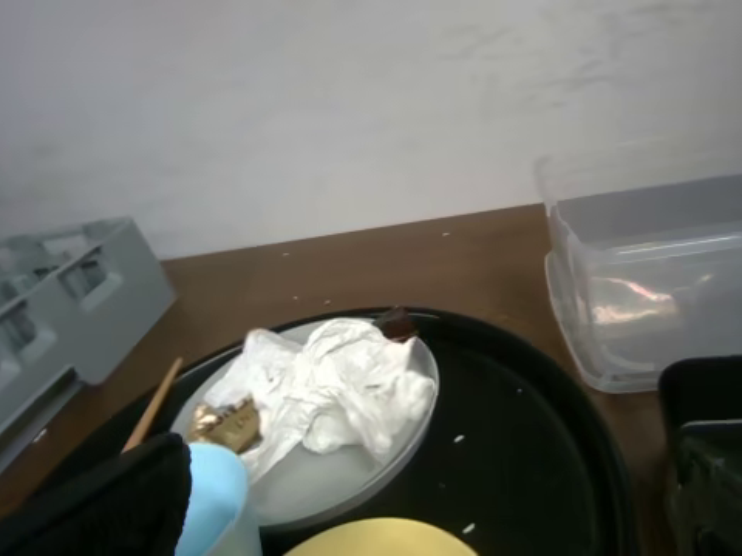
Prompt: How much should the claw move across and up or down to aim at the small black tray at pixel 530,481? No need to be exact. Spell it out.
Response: right: fifty-eight millimetres; down: one hundred forty-seven millimetres

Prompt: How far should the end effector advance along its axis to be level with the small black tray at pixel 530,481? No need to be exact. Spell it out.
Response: one hundred thirty-four millimetres

